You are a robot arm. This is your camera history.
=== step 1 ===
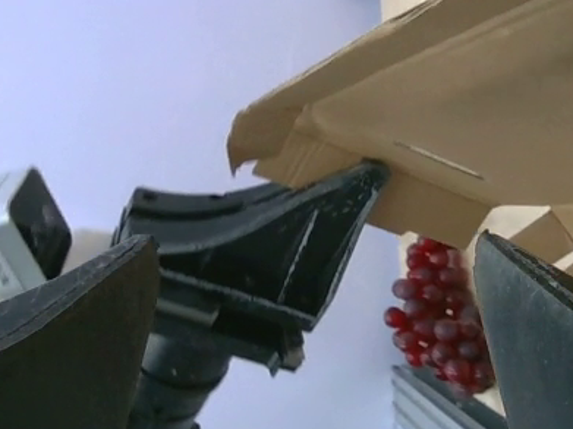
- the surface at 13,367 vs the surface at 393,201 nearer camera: the surface at 13,367
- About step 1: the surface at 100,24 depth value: 0.68 m
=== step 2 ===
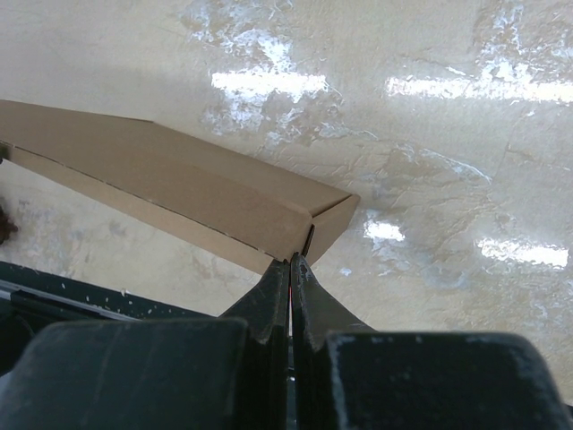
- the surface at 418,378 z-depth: 0.03 m
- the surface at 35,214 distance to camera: 0.40 m
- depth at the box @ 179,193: 0.17 m
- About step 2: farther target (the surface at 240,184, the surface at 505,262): the surface at 505,262
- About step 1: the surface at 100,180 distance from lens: 0.69 m
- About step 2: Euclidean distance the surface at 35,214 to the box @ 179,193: 0.33 m
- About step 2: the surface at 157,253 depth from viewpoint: 0.35 m
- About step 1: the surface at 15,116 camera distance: 0.67 m
